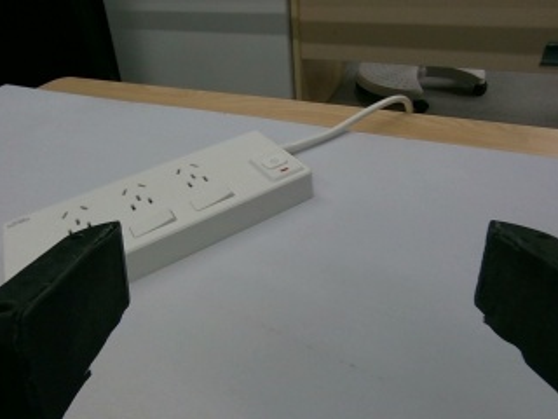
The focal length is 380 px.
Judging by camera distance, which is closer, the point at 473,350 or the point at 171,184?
the point at 473,350

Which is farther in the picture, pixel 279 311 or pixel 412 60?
pixel 412 60

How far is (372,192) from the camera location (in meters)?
0.297

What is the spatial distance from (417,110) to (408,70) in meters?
0.217

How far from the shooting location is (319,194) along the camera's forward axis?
30.0 cm

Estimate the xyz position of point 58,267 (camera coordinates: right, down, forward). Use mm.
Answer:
(-42, 11, 70)

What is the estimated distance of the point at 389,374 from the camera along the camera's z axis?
18.4cm

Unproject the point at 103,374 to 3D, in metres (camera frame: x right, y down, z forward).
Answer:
(-0.091, 0.086, 0.194)

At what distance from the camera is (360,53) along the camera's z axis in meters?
1.337

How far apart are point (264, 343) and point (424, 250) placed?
0.390 feet

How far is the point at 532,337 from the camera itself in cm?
7.9

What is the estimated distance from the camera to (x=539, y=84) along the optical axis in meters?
1.794

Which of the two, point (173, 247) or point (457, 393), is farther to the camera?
point (173, 247)

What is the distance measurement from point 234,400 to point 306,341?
0.153 ft

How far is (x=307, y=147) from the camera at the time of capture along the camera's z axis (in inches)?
13.95

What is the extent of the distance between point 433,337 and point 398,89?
5.382 feet

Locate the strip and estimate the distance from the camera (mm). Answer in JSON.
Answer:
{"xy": [161, 210], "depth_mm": 260}

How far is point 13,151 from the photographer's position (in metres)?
0.406
